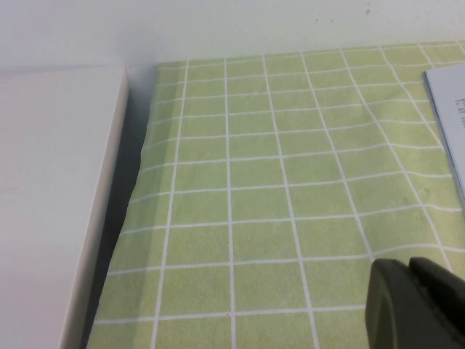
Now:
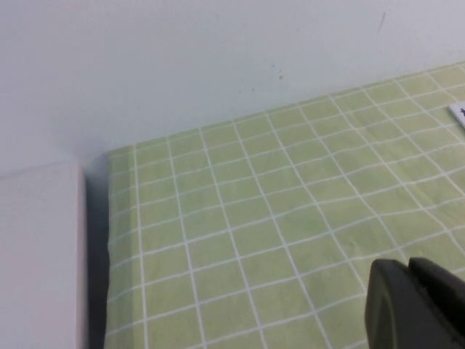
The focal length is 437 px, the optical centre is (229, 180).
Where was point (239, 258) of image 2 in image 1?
[287, 186]
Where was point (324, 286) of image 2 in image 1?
[387, 231]
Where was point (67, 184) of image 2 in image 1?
[110, 87]
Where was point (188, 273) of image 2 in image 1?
[225, 191]
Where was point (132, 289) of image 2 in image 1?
[159, 195]
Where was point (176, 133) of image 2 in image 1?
[235, 56]
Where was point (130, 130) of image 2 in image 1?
[186, 43]
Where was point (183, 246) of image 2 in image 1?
[224, 164]
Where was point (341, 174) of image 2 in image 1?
[422, 121]
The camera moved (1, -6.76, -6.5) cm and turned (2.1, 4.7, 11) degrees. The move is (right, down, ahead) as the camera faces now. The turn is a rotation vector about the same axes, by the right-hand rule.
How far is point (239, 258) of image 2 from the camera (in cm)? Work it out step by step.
Same point in image 1: (287, 186)
Lens distortion: small
With the camera's turn undone = (287, 186) rotated by (-2.1, -4.7, -11) degrees = (253, 194)
Disparity in y = 194 - 258 = -64 px
Pixels from centre = 194 - 180 = 14 px
Depth = (focal length * move down - pixels from centre * move ahead) / disparity = (437 * (-6.76) - 14 * (-6.5)) / (-64) = (-2954.12 - (-91)) / (-64) = -2863.12 / (-64) = 44.7 cm
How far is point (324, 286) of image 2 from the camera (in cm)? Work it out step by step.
Same point in image 1: (387, 231)
Lens distortion: small
With the camera's turn undone = (387, 231) rotated by (-2.1, -4.7, -11) degrees = (356, 219)
Disparity in y = 219 - 286 = -67 px
Pixels from centre = 219 - 180 = 39 px
Depth = (focal length * move down - pixels from centre * move ahead) / disparity = (437 * (-6.76) - 39 * (-6.5)) / (-67) = (-2954.12 - (-253.5)) / (-67) = -2700.62 / (-67) = 40.3 cm
